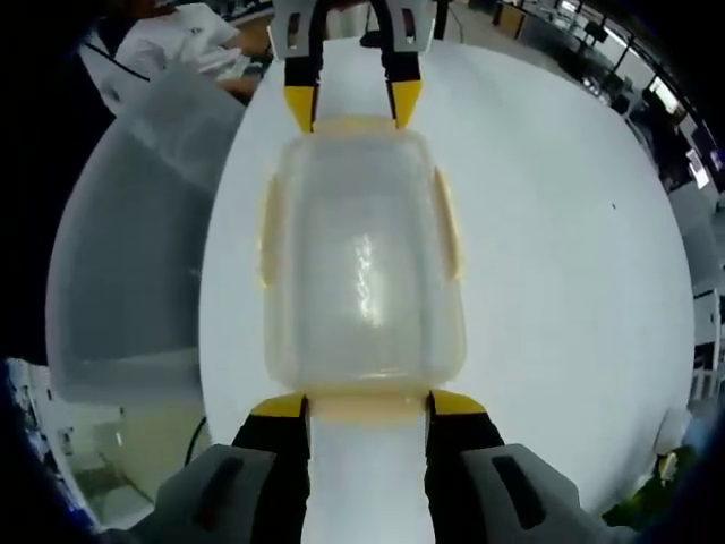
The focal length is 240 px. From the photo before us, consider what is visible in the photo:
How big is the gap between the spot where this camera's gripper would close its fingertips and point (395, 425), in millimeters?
83

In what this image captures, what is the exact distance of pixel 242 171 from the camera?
242 mm

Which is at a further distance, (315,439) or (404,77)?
(315,439)

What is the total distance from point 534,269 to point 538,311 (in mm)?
42

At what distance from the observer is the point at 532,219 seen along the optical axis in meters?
0.21

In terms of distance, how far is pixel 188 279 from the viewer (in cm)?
22.0

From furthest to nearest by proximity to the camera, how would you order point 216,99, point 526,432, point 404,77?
point 216,99 → point 526,432 → point 404,77

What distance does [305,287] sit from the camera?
16.6cm

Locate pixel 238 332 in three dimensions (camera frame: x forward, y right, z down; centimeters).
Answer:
(19.9, -12.0, 5.0)

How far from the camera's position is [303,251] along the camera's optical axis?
0.567ft

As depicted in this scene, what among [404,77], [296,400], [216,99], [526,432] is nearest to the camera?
[296,400]

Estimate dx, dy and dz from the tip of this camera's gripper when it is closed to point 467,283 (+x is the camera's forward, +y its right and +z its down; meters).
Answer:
(0.071, 0.078, -0.051)

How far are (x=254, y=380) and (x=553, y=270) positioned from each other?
31.7 cm

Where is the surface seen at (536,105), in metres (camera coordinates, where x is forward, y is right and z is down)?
(0.269, 0.314, -0.320)

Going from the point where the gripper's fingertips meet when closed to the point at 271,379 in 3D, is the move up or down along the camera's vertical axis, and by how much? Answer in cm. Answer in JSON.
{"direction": "down", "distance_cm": 3.3}

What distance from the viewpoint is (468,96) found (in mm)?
266

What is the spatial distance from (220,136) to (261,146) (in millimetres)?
93

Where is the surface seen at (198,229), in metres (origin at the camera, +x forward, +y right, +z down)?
(0.239, -0.206, -0.061)

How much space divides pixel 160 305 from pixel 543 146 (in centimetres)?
52.7

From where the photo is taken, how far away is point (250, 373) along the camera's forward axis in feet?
0.62

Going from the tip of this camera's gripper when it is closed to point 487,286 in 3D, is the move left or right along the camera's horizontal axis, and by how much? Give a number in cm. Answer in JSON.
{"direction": "right", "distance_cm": 9.8}

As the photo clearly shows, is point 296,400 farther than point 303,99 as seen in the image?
No

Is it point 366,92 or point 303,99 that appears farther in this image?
point 366,92

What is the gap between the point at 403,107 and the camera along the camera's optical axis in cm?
13.6

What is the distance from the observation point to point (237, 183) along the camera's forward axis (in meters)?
0.24

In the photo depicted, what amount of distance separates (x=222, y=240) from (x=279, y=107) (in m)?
0.22

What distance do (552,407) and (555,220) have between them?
209 mm
